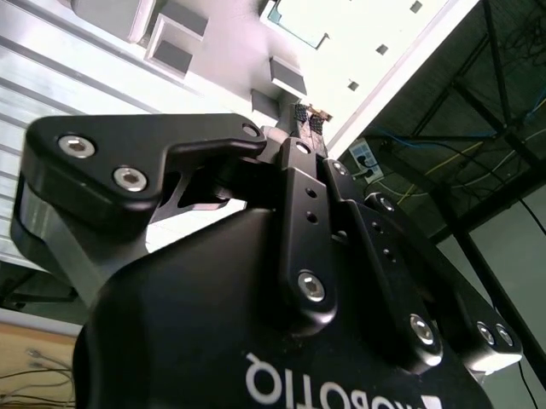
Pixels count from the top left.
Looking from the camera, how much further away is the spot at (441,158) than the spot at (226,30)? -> Compared with the spot at (226,30), the spot at (441,158) is farther from the lens by 43.5 inches.
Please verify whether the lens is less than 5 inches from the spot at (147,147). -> Yes.
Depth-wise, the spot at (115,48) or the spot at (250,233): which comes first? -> Checking the spot at (115,48) against the spot at (250,233), the one with less depth is the spot at (250,233).
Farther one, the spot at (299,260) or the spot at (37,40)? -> Of the spot at (299,260) and the spot at (37,40), the one with the larger depth is the spot at (37,40).
